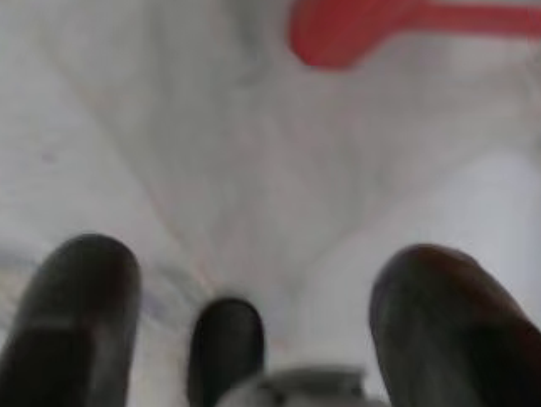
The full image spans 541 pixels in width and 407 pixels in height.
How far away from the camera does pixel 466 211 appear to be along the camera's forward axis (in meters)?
0.693

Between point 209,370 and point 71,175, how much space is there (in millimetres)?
226

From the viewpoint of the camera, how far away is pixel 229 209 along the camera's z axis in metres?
0.661

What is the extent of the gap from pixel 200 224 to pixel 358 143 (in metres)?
0.172

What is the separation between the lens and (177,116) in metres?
0.660

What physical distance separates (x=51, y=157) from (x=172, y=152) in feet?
0.380

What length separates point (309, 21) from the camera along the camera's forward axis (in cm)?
62.0

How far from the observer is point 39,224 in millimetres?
640

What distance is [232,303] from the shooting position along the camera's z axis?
2.134 ft

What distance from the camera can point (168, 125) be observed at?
0.659 metres

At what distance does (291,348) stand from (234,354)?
0.225 ft

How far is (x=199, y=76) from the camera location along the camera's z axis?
26.15 inches

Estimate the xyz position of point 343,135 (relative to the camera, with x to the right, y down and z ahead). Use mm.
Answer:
(69, -66, 679)

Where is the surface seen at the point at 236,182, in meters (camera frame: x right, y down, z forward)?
(-0.034, -0.020, 0.664)

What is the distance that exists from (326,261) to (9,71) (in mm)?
355

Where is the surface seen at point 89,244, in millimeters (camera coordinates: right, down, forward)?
(-27, 6, 102)

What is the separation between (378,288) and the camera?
4.78 inches

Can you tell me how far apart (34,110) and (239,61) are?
20.2 centimetres
